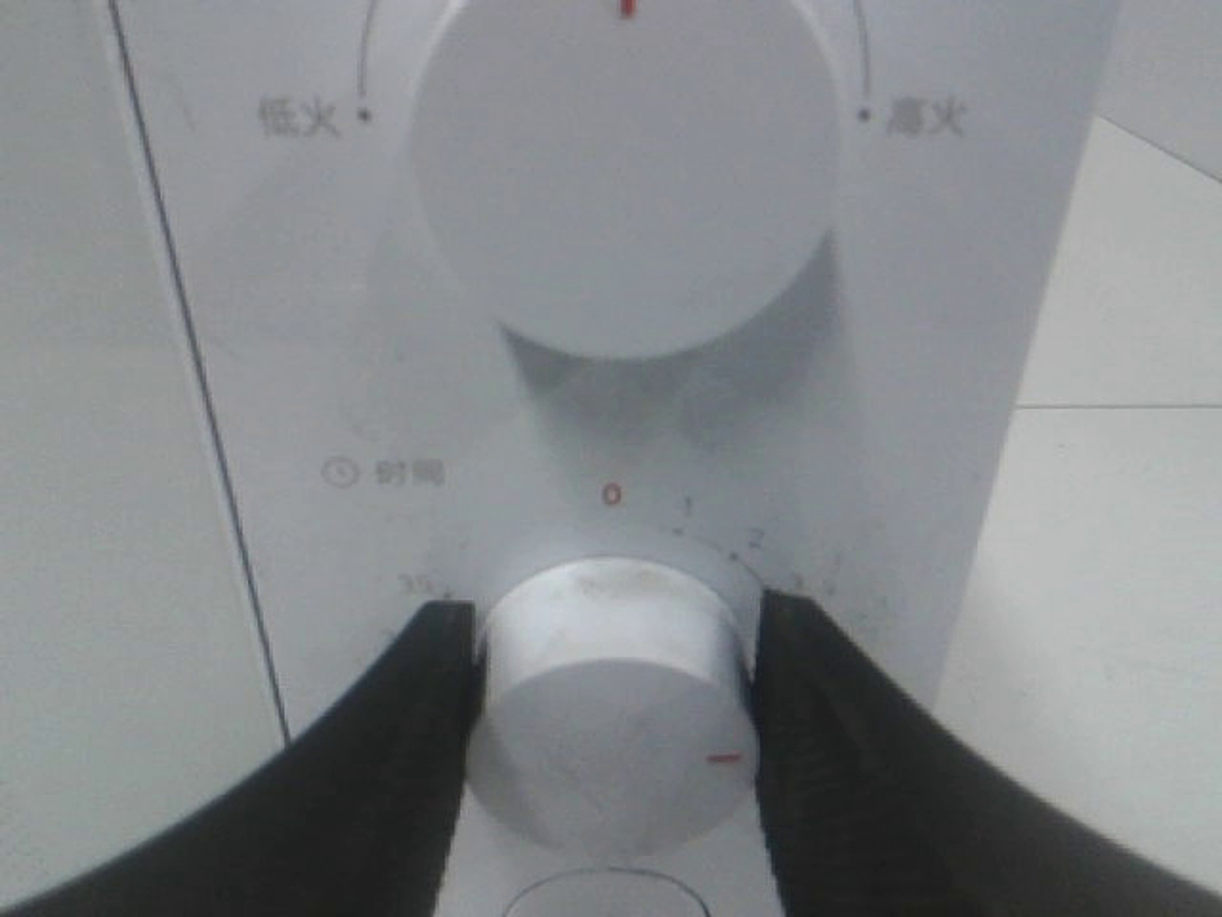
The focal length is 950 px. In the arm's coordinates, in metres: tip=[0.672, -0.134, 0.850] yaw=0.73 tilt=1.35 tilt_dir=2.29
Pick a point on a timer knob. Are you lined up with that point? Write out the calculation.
Timer knob: at (611, 707)
Where the gripper would land if lowered straight down: (613, 669)
Error right in the picture ≈ 0.000 m
Error up in the picture ≈ -0.009 m
Picture right, in the arm's axes = (cos(yaw), sin(yaw)) = (cos(0.73), sin(0.73)) = (0.745, 0.667)
Picture up, in the arm's axes = (-sin(yaw), cos(yaw)) = (-0.667, 0.745)
Move = error right × picture right + error up × picture up = 0.000 × (0.745, 0.667) + (-0.009) × (-0.667, 0.745) = (0.006, -0.007) m
Target = tip + move = (0.672, -0.134) + (0.006, -0.007) = (0.678, -0.141) m
Length of the move = √(0.006² + (-0.007)²) = 0.009 m
Lined up (within 0.02 m)? 0.009 < 0.02, so yes
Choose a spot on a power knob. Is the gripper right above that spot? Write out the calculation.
Power knob: at (623, 172)
Where the gripper would land if lowered straight down: (613, 669)
Error right in the picture ≈ -0.003 m
Error up in the picture ≈ -0.006 m (measured parallel to the ground, though from here the point appears above the landing spot)
Picture right, in the arm's axes = (cos(yaw), sin(yaw)) = (cos(0.73), sin(0.73)) = (0.745, 0.667)
Picture up, in the arm's axes = (-sin(yaw), cos(yaw)) = (-0.667, 0.745)
Move = error right × picture right + error up × picture up = -0.003 × (0.745, 0.667) + (-0.006) × (-0.667, 0.745) = (0.002, -0.006) m
Target = tip + move = (0.672, -0.134) + (0.002, -0.006) = (0.674, -0.140) m
Length of the move = √(0.002² + (-0.006)²) = 0.006 m
Lined up (within 0.02 m)? 0.006 < 0.02, so yes
